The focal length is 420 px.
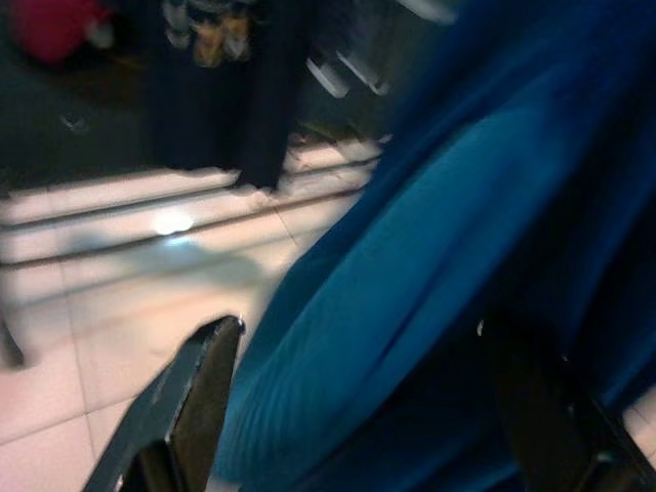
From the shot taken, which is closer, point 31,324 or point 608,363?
point 608,363

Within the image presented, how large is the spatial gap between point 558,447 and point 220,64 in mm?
659

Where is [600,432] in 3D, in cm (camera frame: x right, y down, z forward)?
(4.5, 3.1, 6.8)

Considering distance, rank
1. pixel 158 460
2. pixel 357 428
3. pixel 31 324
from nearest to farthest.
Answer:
pixel 158 460, pixel 357 428, pixel 31 324

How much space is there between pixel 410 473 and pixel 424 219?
0.211ft

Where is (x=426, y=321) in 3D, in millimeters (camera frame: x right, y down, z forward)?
(21, 16, 89)

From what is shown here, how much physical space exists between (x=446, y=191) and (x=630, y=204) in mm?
33

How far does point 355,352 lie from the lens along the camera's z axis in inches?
3.55

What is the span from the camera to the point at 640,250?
0.257 ft

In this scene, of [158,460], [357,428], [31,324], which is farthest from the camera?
[31,324]

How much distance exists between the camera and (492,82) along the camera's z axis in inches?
3.32

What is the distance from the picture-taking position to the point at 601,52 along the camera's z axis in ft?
0.232

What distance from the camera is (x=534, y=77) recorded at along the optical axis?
78mm

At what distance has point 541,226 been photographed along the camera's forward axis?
0.084 metres

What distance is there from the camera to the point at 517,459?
80mm

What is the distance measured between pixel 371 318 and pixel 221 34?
609mm

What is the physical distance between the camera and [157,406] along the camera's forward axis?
0.072m

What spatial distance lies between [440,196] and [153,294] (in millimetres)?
898

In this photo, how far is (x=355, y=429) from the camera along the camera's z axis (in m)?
0.098

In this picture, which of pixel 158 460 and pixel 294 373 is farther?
pixel 294 373

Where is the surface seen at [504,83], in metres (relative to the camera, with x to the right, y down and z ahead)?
(0.035, -0.032, 0.082)

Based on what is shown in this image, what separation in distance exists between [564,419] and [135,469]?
71 mm
